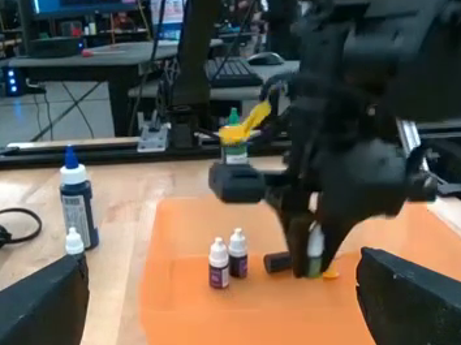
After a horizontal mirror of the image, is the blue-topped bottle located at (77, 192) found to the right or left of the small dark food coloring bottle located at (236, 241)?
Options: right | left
right
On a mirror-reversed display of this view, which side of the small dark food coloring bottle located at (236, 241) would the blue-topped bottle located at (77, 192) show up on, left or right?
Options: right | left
right
